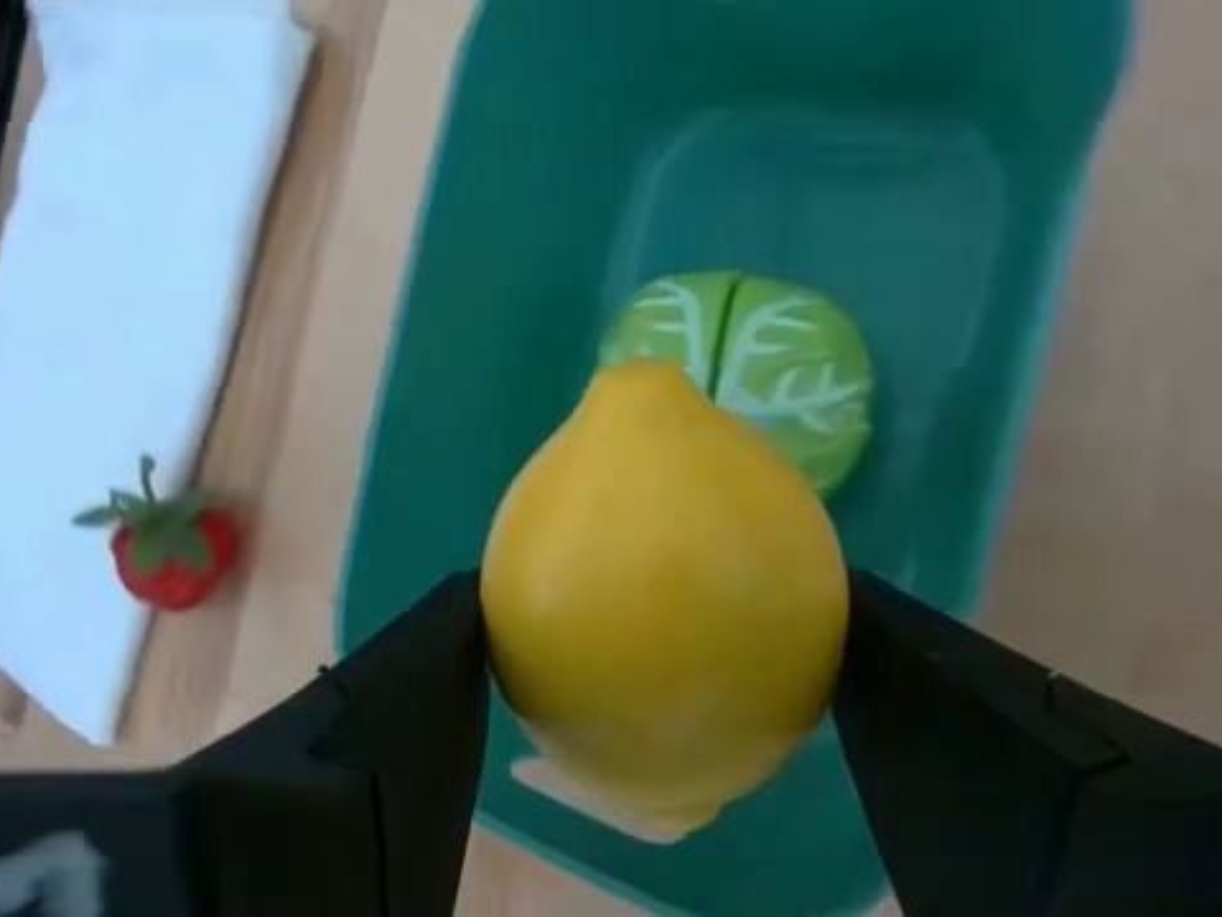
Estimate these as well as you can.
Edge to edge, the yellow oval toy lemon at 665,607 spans 4.2 cm.
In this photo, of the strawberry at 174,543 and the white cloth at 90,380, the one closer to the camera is the strawberry.
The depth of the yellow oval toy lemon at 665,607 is 8.1 cm.
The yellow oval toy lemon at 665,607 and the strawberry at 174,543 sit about 18.8 cm from each other.
